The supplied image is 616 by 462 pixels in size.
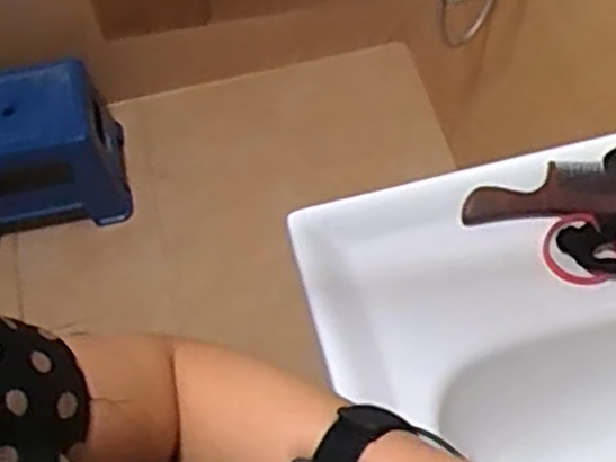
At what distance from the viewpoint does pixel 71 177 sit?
5.188 ft

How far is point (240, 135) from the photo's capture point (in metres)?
1.79

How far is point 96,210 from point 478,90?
779mm

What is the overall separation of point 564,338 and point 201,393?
429mm

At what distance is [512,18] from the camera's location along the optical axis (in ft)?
4.33

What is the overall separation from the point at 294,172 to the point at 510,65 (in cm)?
54.7

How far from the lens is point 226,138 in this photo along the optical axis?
179.0cm

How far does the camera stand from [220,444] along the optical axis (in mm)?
391

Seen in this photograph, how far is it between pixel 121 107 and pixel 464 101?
30.05 inches

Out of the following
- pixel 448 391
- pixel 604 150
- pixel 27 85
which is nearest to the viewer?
pixel 448 391

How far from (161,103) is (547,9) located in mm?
930

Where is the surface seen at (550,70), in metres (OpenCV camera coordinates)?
(0.367, -0.243, 1.278)

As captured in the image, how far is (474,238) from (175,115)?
1.19m

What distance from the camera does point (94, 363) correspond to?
0.36 m

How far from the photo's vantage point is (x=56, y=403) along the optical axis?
0.32m

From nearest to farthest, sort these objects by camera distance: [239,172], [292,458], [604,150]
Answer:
1. [292,458]
2. [604,150]
3. [239,172]

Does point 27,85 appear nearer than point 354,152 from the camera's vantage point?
Yes

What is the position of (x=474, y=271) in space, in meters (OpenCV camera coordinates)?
(0.149, 0.036, 0.752)

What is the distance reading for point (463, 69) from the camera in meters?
1.55

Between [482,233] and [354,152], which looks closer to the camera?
[482,233]

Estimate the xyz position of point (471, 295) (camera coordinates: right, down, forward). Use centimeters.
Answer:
(14.5, 5.7, 74.5)

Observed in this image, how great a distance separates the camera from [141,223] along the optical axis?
173.4 cm

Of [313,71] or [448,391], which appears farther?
[313,71]
